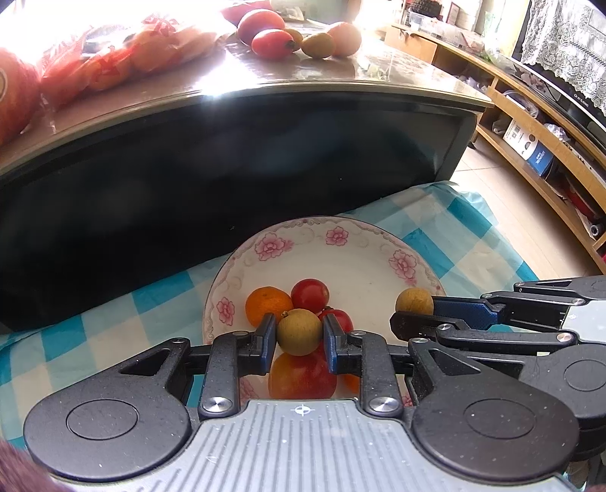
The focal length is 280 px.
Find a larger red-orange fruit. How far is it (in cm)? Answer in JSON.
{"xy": [300, 374], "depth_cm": 14.8}
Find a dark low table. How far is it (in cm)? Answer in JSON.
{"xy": [264, 151], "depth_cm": 18.5}
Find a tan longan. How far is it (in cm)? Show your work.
Pixel: (299, 331)
Opposite edges: (299, 308), (299, 356)
Apparent span = 356 - 308 = 48 px
Real span ≈ 2.5 cm
Distance from the camera = focal length × real span / apparent span = 280 × 2.5 / 48 = 14.6 cm
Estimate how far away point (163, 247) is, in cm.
20.2
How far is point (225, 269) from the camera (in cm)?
19.8
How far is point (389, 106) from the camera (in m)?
0.194
